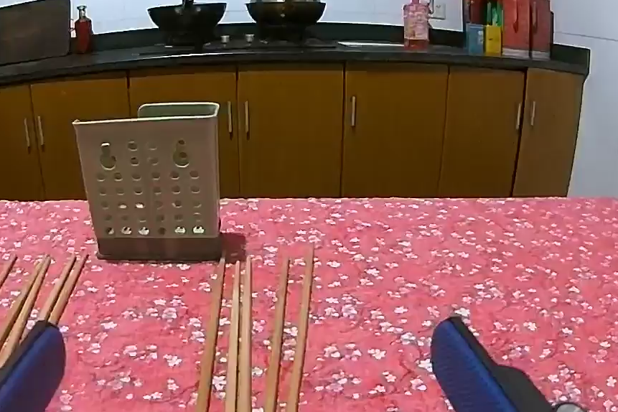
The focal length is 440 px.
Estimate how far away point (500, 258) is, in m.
0.421
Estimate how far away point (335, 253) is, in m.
0.447
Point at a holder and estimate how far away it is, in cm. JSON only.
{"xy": [151, 180], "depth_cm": 40.6}
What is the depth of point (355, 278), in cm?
40.1
